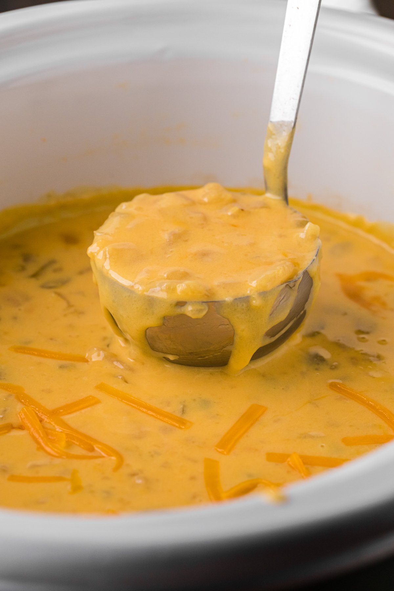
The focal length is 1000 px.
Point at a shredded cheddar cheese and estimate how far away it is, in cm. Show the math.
Pixel: (144, 406)
Edge pixels: (97, 385), (189, 426)
Size in the image = sqrt((189 - 97)^2 + (426 - 385)^2) = 101 px
Physical size ≈ 3.8 cm
Depth = focal length * physical size / size in the image = 1000 * 3.8 / 101 = 37.6 cm
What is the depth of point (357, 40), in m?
0.470
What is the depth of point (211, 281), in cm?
36.8
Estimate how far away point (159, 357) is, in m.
0.392
